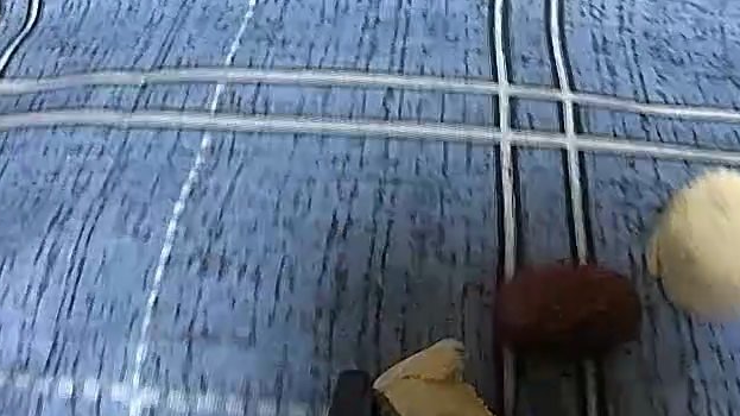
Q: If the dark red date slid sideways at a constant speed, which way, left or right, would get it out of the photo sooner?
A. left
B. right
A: B.
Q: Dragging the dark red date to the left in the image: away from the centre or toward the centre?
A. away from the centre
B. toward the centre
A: B.
